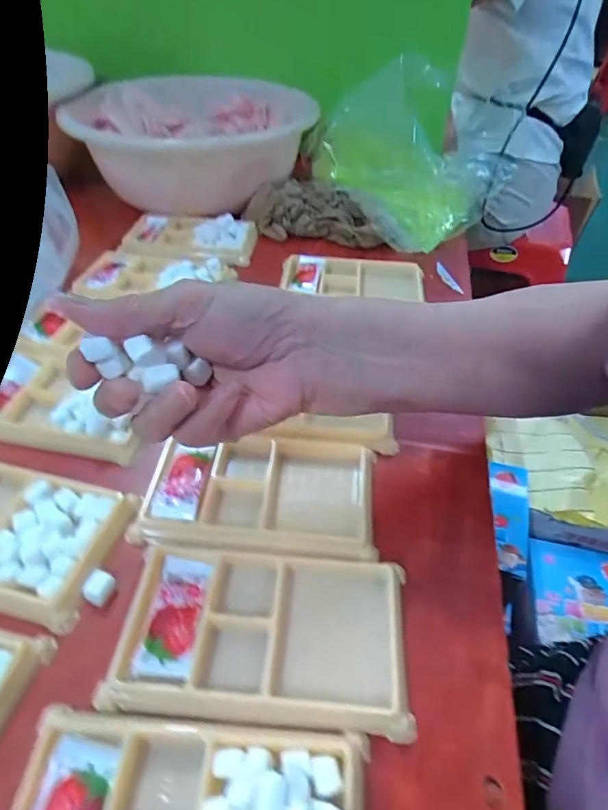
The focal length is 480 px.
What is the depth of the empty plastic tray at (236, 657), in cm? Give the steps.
Edges: (95, 691), (417, 729)
Actual size ≈ 15.7 cm
Size in the image = √((417 − 95)² + (729 − 691)²) = 324 px
Depth = focal length × actual size ÷ size in the image = 480 × 15.7 ÷ 324 = 23.3 cm
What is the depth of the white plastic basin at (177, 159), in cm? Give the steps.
Edges: (56, 116), (319, 116)
Actual size ≈ 30.7 cm
Size in the image = 319 − 56 = 263 px
Depth = focal length × actual size ÷ size in the image = 480 × 30.7 ÷ 263 = 56.0 cm
